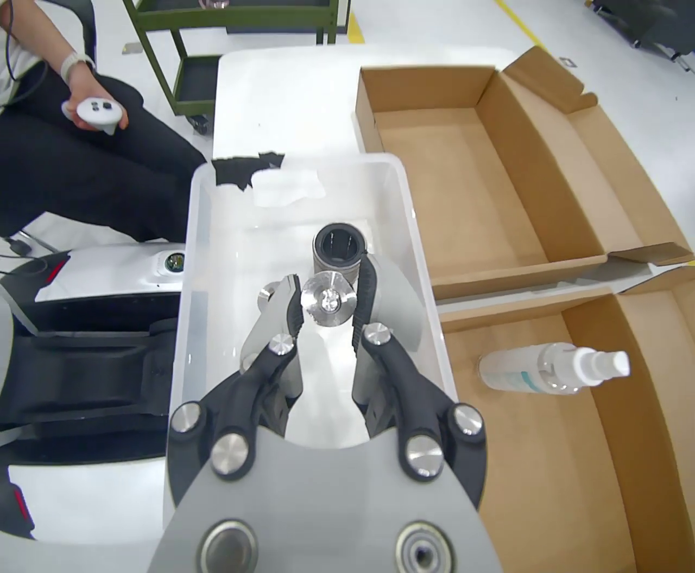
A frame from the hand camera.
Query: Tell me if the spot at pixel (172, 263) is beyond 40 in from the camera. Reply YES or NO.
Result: NO
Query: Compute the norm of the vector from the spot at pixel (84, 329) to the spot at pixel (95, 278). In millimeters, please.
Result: 153 mm
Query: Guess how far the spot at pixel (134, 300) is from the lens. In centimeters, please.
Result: 52.2 cm
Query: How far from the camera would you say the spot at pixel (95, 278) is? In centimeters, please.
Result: 52.2 cm
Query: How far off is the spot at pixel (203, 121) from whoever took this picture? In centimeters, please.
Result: 110.1 cm
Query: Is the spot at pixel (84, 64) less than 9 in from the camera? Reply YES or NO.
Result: NO
